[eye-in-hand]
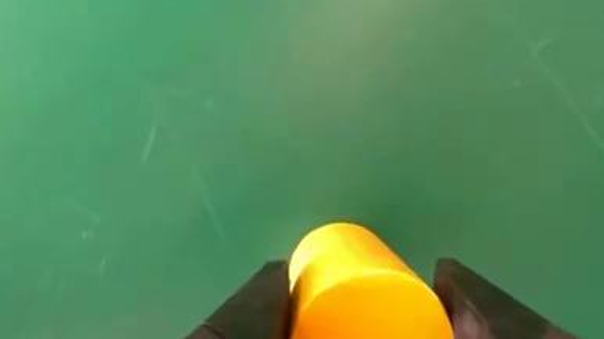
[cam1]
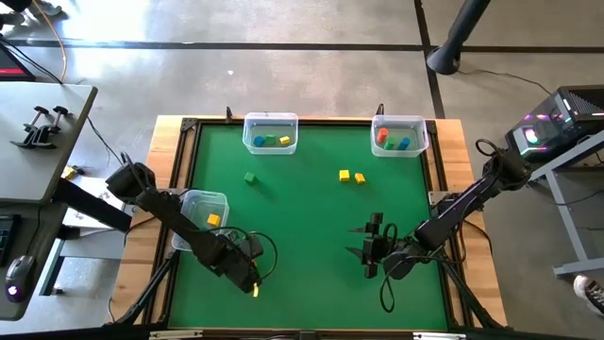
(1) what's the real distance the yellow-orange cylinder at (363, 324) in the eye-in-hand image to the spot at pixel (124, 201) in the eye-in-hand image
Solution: Close to 8.3 centimetres.
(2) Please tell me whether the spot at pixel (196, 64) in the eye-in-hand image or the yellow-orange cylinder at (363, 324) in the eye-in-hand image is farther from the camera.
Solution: That's the spot at pixel (196, 64) in the eye-in-hand image.
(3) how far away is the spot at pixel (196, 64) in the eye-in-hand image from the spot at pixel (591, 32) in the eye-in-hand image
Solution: 11.4 centimetres or so.
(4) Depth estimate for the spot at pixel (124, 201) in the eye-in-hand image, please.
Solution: Roughly 13.9 centimetres from the viewpoint.
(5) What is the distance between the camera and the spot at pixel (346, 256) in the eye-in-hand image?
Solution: Depth: 9.7 centimetres.
